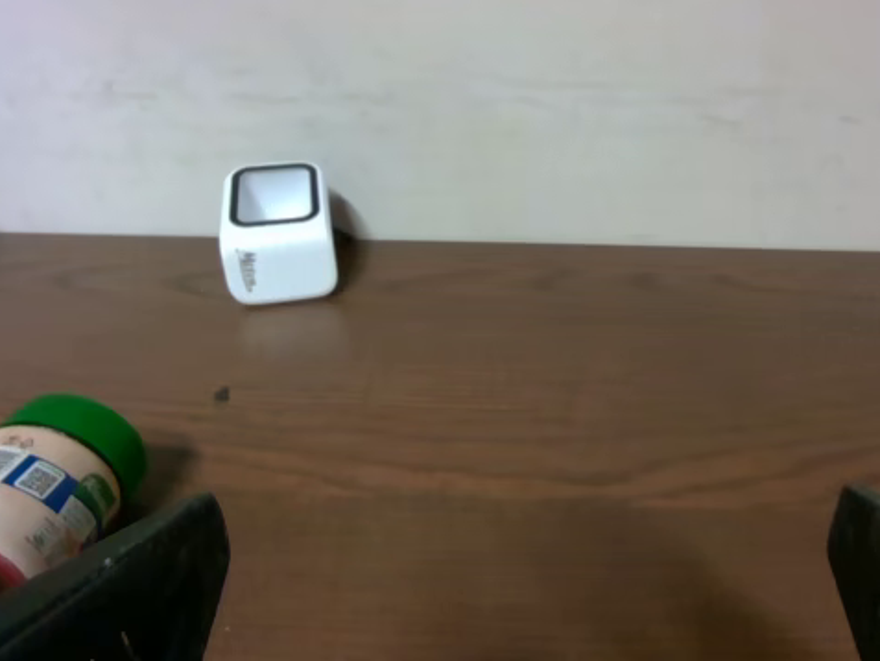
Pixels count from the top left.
<question>Reading the picture downward from its upper edge, which comes last, the jar or the scanner? Return JSON.</question>
<answer>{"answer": "the jar"}</answer>
<question>Printing this photo line by line beginning at the top, would the jar start printing earlier than the scanner? Return JSON.</question>
<answer>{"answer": "no"}</answer>
<question>In the camera's view, shifting the gripper which way, left or right, would widen the sideways gap to the scanner? Return JSON.</question>
<answer>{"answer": "right"}</answer>
<question>If a tool sits on the left side of the jar in the camera's view and pushes it sideways, will the jar move away from the gripper? Return JSON.</question>
<answer>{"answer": "no"}</answer>
